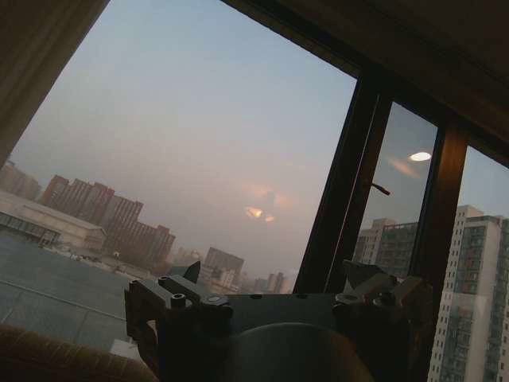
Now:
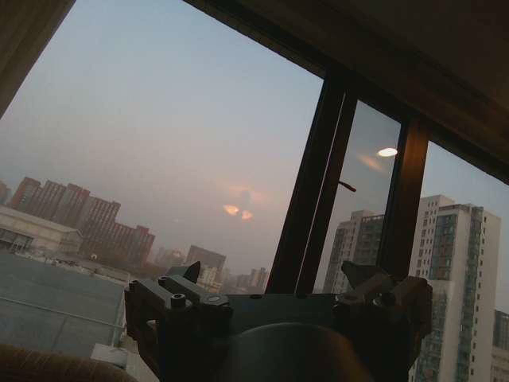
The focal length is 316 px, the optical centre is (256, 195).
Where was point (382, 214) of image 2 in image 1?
[414, 222]
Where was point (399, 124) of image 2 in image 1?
[436, 127]
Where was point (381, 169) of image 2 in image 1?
[415, 173]
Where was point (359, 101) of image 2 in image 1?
[393, 103]
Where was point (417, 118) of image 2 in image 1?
[456, 122]
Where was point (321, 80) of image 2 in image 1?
[354, 80]
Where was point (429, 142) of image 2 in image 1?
[468, 147]
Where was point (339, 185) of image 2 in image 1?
[372, 187]
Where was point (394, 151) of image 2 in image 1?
[428, 156]
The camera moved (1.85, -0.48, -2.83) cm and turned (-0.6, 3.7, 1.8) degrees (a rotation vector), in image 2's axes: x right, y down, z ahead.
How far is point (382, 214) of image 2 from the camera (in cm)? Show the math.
In image 1: (414, 222)
Lens distortion: small
Without the rotation = (414, 222) rotated by (0.6, -3.7, -1.8) degrees = (390, 213)
Disparity in x = 390 - 382 = 8 px, too small to triangulate
Estimated depth ≈ 104.9 cm
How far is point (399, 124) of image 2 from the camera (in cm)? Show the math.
In image 1: (436, 127)
Lens distortion: small
Without the rotation = (436, 127) rotated by (0.6, -3.7, -1.8) degrees = (408, 121)
Disparity in x = 408 - 399 = 9 px, too small to triangulate
Estimated depth ≈ 112.1 cm
